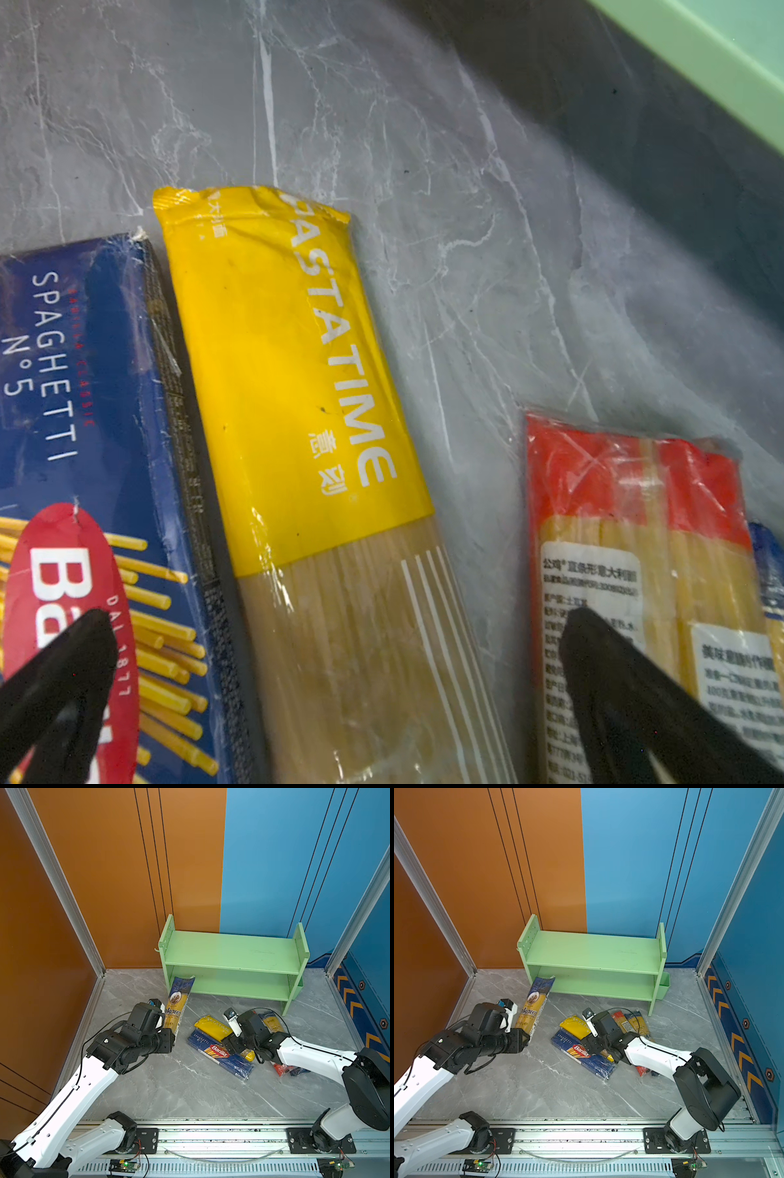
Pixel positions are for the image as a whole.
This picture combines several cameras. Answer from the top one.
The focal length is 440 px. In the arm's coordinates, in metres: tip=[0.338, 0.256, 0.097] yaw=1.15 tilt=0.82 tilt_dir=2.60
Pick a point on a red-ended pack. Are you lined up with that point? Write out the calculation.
Red-ended pack: pixel (628, 488)
Going straight down, the gripper lands at: (318, 600)
Offset right in the picture ≈ 0.122 m
Offset up in the picture ≈ 0.035 m
Picture right, in the arm's axes = (cos(yaw), sin(yaw)) = (cos(1.15), sin(1.15)) = (0.408, 0.913)
Picture up, in the arm's axes = (-sin(yaw), cos(yaw)) = (-0.913, 0.408)
Move = offset right × picture right + offset up × picture up = 0.122 × (0.408, 0.913) + 0.035 × (-0.913, 0.408) = (0.018, 0.126) m
Goal = tip + move = (0.338, 0.256) + (0.018, 0.126) = (0.356, 0.382) m
Distance to move = √(0.018² + 0.126²) = 0.127 m
Lined up (within 0.02 m)? 0.127 ≥ 0.02, so no
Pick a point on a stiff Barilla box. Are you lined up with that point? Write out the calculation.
Stiff Barilla box: pixel (58, 380)
Going straight down, the gripper lands at: (318, 600)
Offset right in the picture ≈ -0.089 m
Offset up in the picture ≈ 0.065 m
Picture right, in the arm's axes = (cos(yaw), sin(yaw)) = (cos(1.15), sin(1.15)) = (0.408, 0.913)
Picture up, in the arm's axes = (-sin(yaw), cos(yaw)) = (-0.913, 0.408)
Move = offset right × picture right + offset up × picture up = -0.089 × (0.408, 0.913) + 0.065 × (-0.913, 0.408) = (-0.096, -0.055) m
Goal = tip + move = (0.338, 0.256) + (-0.096, -0.055) = (0.242, 0.201) m
Distance to move = √((-0.096)² + (-0.055)²) = 0.111 m
Lined up (within 0.02 m)? 0.111 ≥ 0.02, so no
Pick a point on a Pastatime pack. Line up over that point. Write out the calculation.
Pastatime pack: pixel (296, 354)
Going straight down, the gripper lands at: (318, 600)
Offset right in the picture ≈ -0.010 m
Offset up in the picture ≈ 0.081 m
Picture right, in the arm's axes = (cos(yaw), sin(yaw)) = (cos(1.15), sin(1.15)) = (0.408, 0.913)
Picture up, in the arm's axes = (-sin(yaw), cos(yaw)) = (-0.913, 0.408)
Move = offset right × picture right + offset up × picture up = -0.010 × (0.408, 0.913) + 0.081 × (-0.913, 0.408) = (-0.078, 0.024) m
Goal = tip + move = (0.338, 0.256) + (-0.078, 0.024) = (0.260, 0.280) m
Distance to move = √((-0.078)² + 0.024²) = 0.082 m
Already lined up (within 0.02 m)? 0.082 ≥ 0.02, so no
